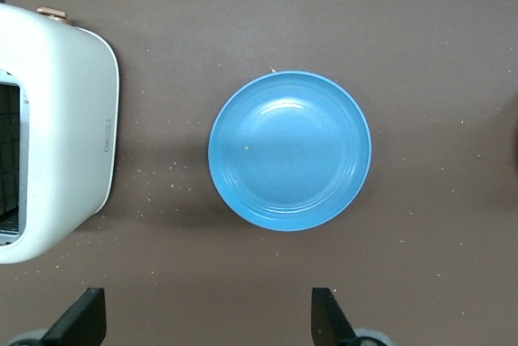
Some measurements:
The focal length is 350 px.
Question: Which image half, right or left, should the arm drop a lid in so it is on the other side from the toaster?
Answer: right

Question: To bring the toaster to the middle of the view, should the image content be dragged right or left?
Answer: right

